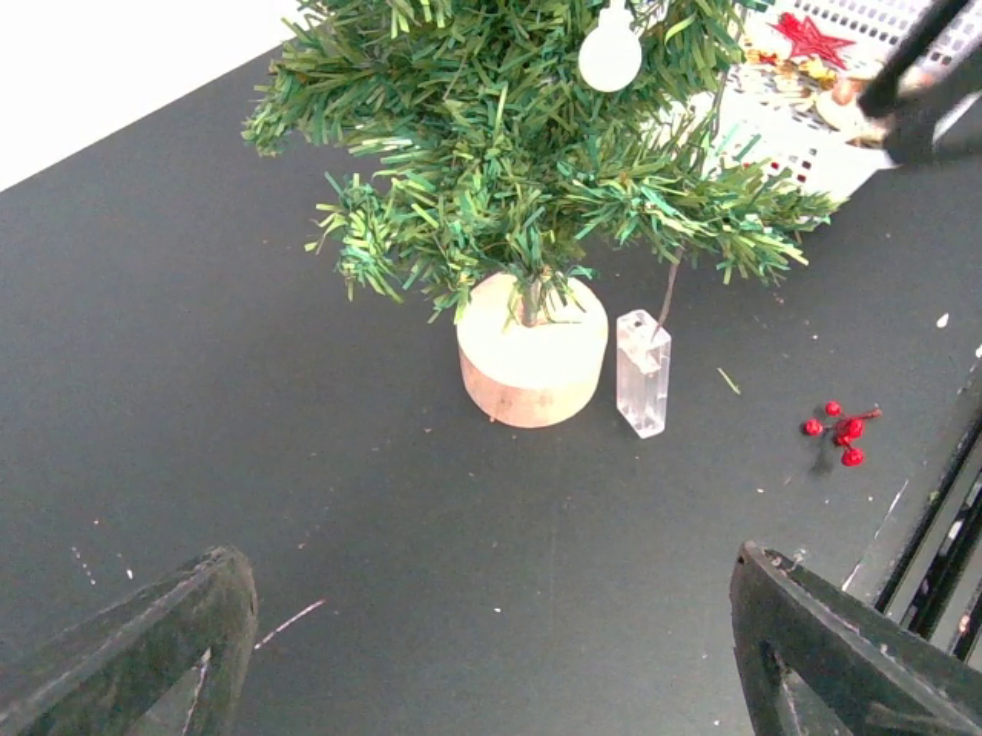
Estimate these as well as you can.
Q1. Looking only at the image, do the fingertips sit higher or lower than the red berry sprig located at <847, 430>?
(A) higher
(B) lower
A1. (B) lower

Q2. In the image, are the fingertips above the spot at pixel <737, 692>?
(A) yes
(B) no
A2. (A) yes

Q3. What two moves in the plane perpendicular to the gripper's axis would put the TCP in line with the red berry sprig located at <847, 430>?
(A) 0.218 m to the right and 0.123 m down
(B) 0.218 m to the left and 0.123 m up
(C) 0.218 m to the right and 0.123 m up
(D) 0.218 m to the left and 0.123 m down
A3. (A) 0.218 m to the right and 0.123 m down

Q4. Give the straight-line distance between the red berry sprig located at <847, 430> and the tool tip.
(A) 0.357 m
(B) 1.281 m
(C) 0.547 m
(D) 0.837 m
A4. (A) 0.357 m

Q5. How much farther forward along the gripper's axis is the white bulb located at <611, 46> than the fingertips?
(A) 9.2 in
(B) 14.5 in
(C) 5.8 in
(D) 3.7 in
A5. (D) 3.7 in

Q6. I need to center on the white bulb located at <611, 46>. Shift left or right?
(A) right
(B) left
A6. (A) right

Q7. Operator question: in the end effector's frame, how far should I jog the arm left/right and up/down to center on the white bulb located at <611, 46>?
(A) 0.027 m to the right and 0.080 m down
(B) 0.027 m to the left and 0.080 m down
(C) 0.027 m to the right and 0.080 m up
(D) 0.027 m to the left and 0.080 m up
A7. (C) 0.027 m to the right and 0.080 m up

